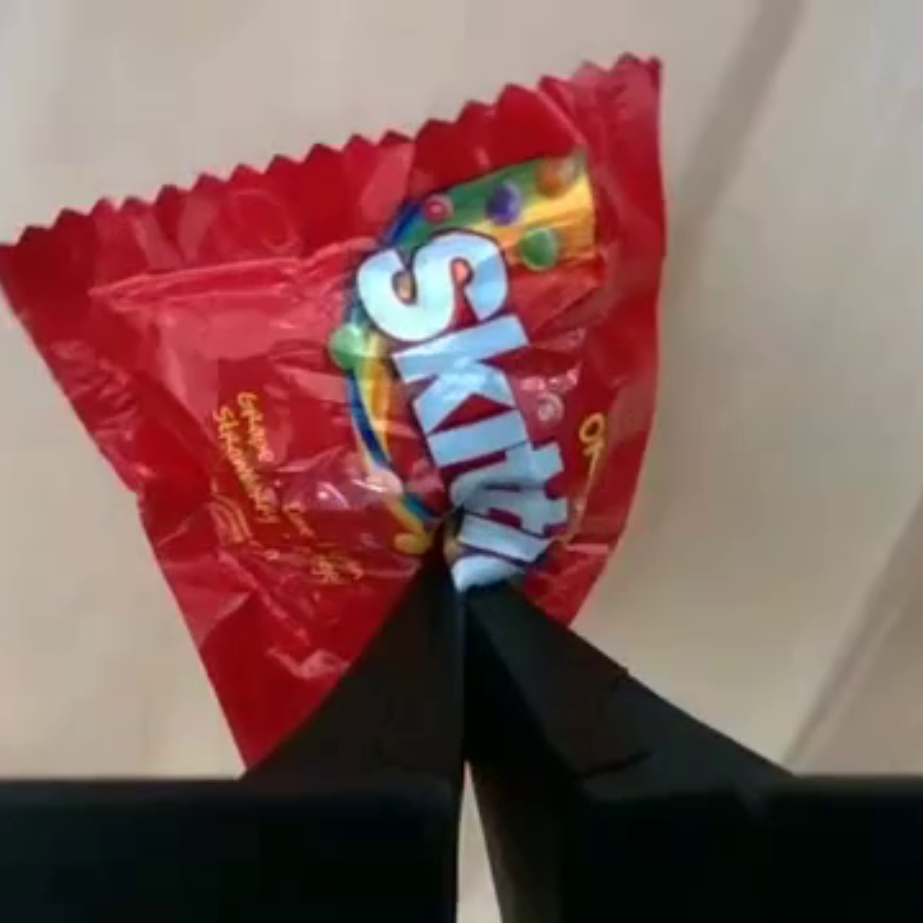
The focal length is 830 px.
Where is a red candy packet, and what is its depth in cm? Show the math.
Position in the image: (344, 332)
Edge pixels: (138, 496), (659, 260)
Size in the image = sqrt((659 - 138)^2 + (496 - 260)^2) = 572 px
Actual size ≈ 7.5 cm
Distance = focal length * actual size / size in the image = 830 * 7.5 / 572 = 10.9 cm
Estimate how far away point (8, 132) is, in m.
0.128
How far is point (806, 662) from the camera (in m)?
0.125
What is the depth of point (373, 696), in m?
0.071
